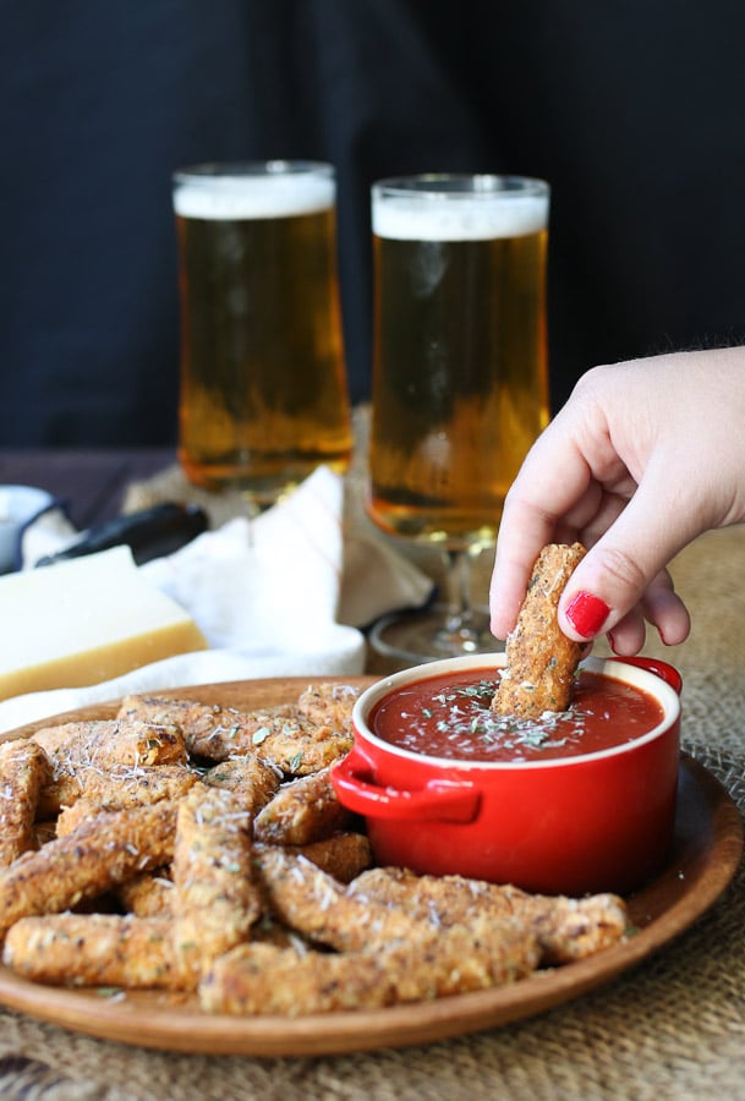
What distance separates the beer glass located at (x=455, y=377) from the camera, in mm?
Close to 918 millimetres.
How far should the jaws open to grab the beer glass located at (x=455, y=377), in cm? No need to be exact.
7 centimetres, roughly.
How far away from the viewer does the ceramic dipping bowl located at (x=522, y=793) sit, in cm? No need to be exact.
Looks like 63 centimetres.
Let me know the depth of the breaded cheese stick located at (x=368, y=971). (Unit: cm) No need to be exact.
It's roughly 58 centimetres from the lens.
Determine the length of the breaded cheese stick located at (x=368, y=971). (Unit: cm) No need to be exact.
It measures roughly 9 centimetres.
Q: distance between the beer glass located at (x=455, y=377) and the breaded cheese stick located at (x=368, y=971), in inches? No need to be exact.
Looks like 15 inches.
